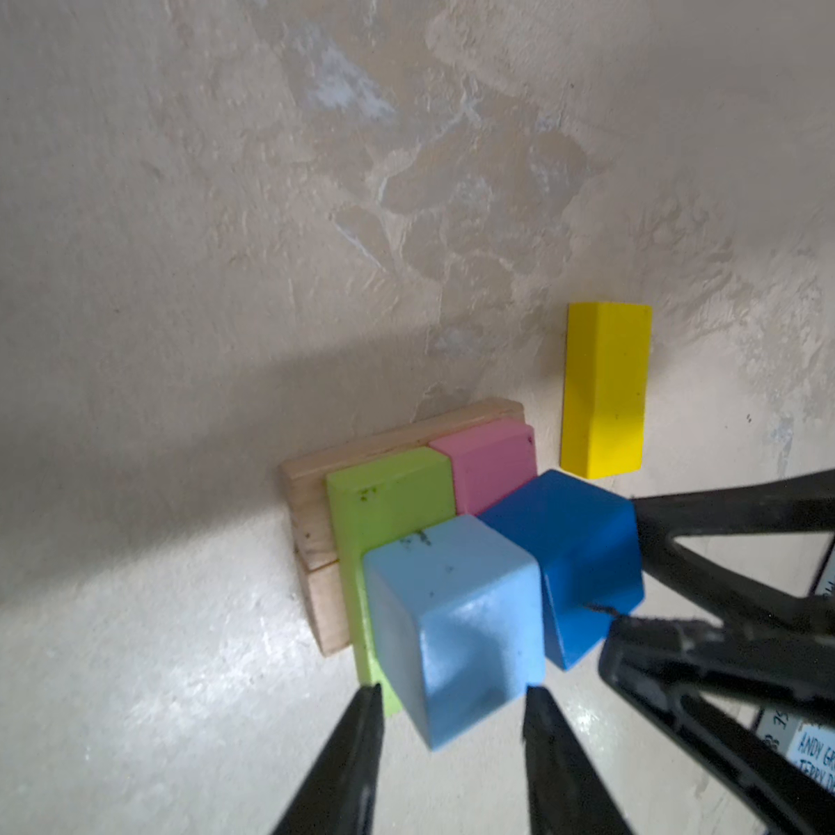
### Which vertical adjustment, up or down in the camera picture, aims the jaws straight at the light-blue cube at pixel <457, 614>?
up

